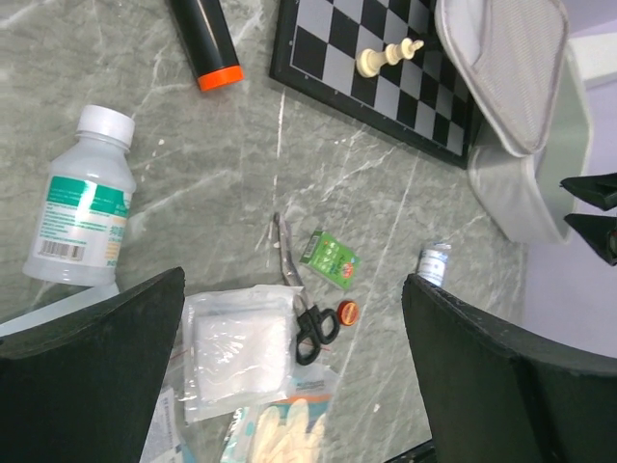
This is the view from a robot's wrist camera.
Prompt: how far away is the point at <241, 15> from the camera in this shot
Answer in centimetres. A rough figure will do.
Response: About 30 cm.

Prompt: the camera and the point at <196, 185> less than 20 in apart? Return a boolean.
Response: true

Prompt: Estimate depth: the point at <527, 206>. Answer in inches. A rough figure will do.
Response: Roughly 21 in from the viewpoint.

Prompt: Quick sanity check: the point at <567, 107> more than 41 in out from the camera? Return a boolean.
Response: false

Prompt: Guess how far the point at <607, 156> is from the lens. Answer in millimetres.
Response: Maybe 665 mm.

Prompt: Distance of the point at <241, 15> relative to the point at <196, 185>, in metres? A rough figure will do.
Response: About 0.14 m, straight-line.

